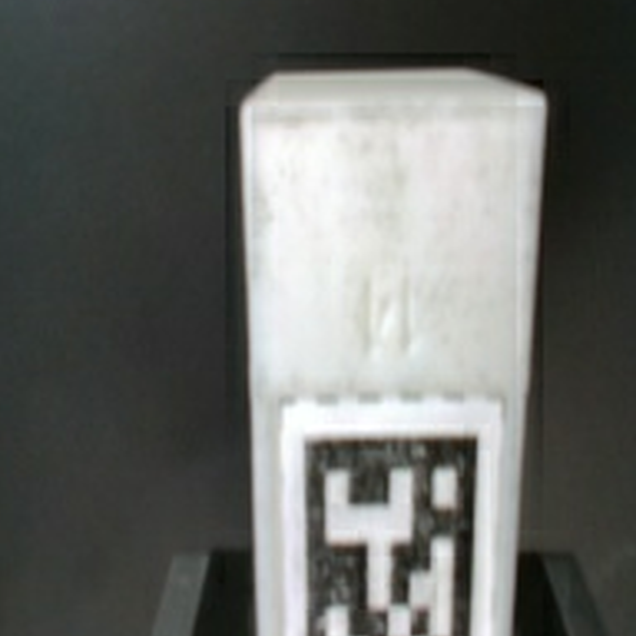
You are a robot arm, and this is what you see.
1. How much distance separates the camera from the spot at pixel (1, 597)? Report lengths in mm.
101
2. How much distance separates the camera from the spot at pixel (117, 617)? Report lengths in mm.
103
3. How much distance separates the camera from the spot at pixel (130, 574)? Report lengths in mm.
102
